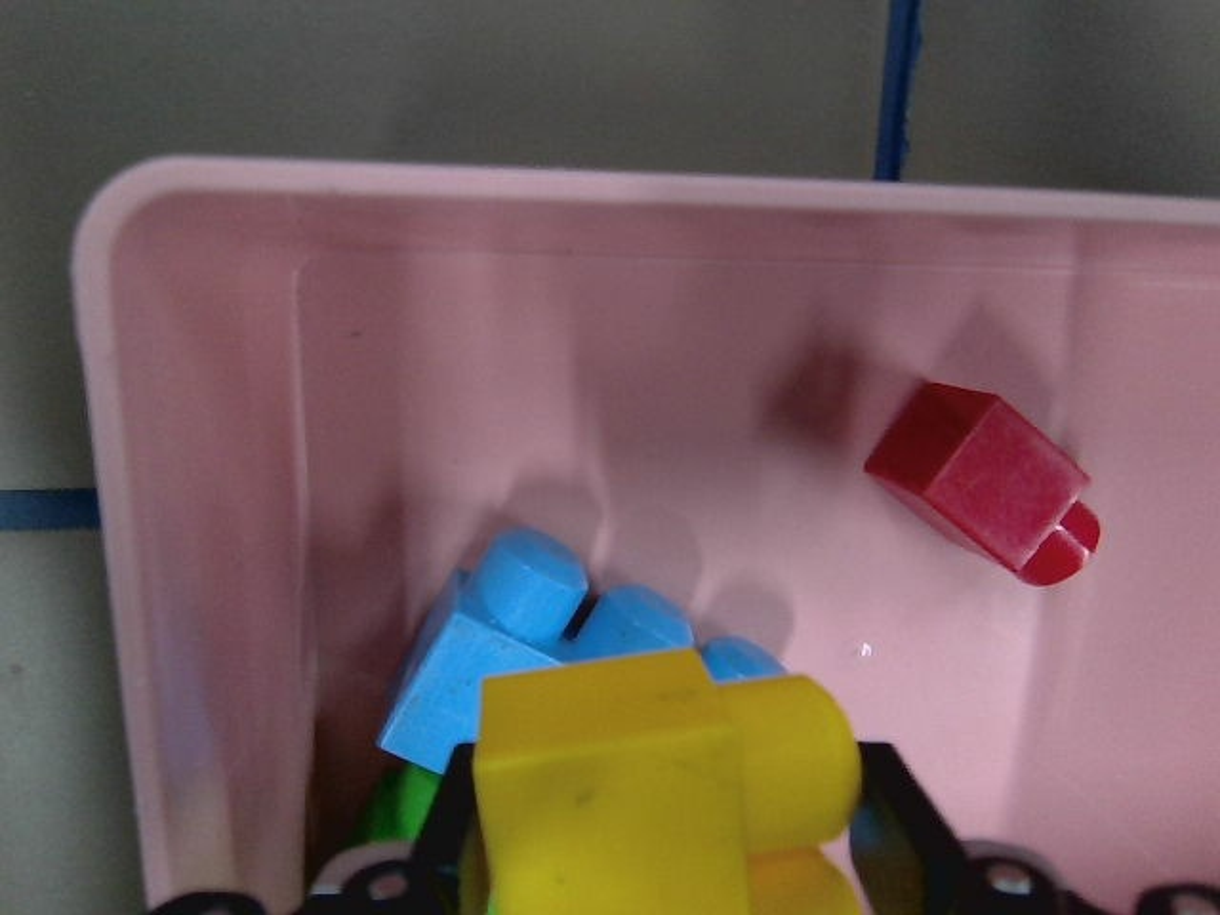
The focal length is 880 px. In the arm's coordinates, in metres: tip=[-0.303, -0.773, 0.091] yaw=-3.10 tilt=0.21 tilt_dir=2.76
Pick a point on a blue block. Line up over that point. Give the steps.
Blue block: at (731, 658)
Spot straight below the gripper: (683, 778)
Offset right in the image ≈ 0.030 m
Offset up in the image ≈ -0.007 m (as if seen from straight overhead; perspective puts the point's pixel above the landing spot)
Image right, in the arm's axes = (cos(yaw), sin(yaw)) = (cos(-3.10), sin(-3.10)) = (-0.999, -0.042)
Image up, in the arm's axes = (-sin(yaw), cos(yaw)) = (0.042, -0.999)
Move = offset right × image right + offset up × image up = 0.030 × (-0.999, -0.042) + (-0.007) × (0.042, -0.999) = (-0.030, 0.006) m
Goal = tip + move = (-0.303, -0.773) + (-0.030, 0.006) = (-0.333, -0.767) m
Length of the move = √((-0.030)² + 0.006²) = 0.031 m
Lined up before moving (within 0.02 m)? 0.031 ≥ 0.02, so no
